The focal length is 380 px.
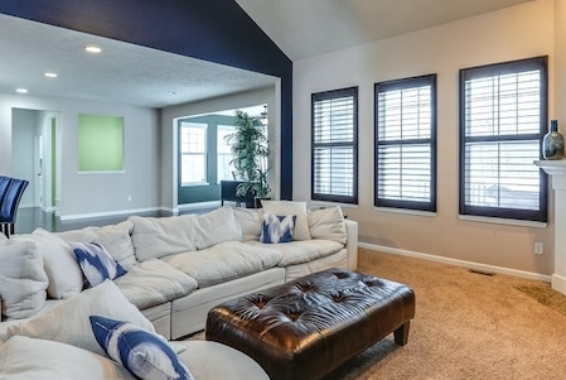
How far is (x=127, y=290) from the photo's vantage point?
8.39ft

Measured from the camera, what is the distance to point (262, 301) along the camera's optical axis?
2.38m

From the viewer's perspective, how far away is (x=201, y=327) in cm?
296

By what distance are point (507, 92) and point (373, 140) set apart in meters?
1.79

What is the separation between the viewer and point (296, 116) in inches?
249

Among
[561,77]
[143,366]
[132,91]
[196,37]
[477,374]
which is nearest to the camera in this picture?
[143,366]

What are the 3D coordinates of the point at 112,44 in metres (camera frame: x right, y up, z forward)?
(-1.88, 1.62, 4.24)

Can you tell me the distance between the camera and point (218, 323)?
7.21ft

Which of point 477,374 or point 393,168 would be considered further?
point 393,168

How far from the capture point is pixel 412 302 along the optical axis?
2.61 m

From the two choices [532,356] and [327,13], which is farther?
[327,13]

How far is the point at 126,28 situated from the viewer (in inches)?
164

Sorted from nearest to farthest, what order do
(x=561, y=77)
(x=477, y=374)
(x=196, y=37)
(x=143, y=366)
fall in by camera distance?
(x=143, y=366)
(x=477, y=374)
(x=561, y=77)
(x=196, y=37)

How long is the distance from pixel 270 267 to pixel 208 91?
4531mm

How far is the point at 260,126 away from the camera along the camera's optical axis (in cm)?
662

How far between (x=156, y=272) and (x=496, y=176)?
3706 mm

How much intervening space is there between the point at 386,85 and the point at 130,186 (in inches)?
257

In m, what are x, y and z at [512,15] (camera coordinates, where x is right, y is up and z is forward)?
(2.53, 1.92, 3.97)

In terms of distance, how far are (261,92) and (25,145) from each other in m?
6.62

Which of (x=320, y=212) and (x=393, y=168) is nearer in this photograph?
(x=320, y=212)

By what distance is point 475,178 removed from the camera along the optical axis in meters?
4.40

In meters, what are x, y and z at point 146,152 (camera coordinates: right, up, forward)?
(-3.27, 0.94, 9.33)

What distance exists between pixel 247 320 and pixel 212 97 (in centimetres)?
629
